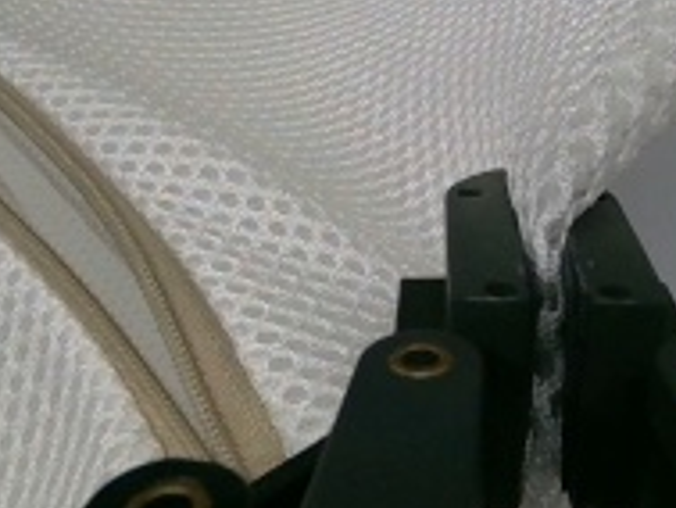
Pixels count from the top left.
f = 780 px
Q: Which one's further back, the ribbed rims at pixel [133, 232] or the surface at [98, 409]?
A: not in frame
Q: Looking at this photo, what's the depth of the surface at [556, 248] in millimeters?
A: 91
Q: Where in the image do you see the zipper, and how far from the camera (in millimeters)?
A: [37, 227], 156 millimeters
